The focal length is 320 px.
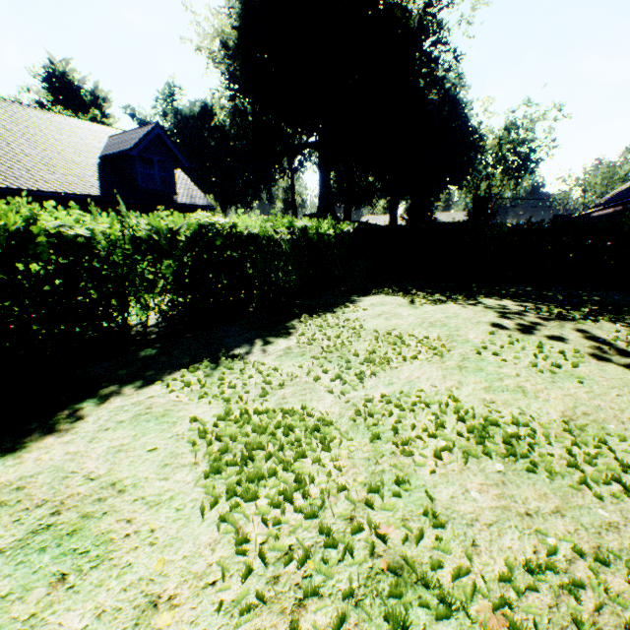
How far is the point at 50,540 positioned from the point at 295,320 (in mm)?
5539

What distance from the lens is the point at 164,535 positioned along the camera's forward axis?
208 centimetres

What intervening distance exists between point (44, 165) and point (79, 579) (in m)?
16.3

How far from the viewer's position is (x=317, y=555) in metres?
1.96

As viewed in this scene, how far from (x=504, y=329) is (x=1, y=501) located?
774 cm

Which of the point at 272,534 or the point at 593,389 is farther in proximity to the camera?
the point at 593,389

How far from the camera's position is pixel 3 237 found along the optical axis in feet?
13.4

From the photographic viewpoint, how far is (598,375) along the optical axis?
4727 millimetres

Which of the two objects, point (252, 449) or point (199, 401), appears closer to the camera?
point (252, 449)

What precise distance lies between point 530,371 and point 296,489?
13.6 ft

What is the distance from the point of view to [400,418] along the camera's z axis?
12.0 feet

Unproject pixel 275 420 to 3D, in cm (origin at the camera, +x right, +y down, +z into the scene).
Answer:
(-46, 121, 360)

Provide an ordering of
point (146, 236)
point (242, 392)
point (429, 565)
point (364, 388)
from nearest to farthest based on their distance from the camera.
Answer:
point (429, 565)
point (242, 392)
point (364, 388)
point (146, 236)

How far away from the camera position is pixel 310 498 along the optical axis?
230cm

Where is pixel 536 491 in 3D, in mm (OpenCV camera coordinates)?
(1796, 1430, 2549)

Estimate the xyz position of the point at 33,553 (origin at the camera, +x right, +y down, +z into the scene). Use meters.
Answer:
(-1.76, 1.50, 1.98)

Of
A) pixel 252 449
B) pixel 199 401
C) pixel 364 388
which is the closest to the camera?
pixel 252 449

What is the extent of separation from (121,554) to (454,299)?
938 centimetres

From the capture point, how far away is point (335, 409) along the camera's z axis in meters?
3.93

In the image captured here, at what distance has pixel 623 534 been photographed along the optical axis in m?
2.21

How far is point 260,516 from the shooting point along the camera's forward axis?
224 centimetres

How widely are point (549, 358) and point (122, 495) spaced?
6.16 metres

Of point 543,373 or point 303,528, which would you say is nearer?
point 303,528
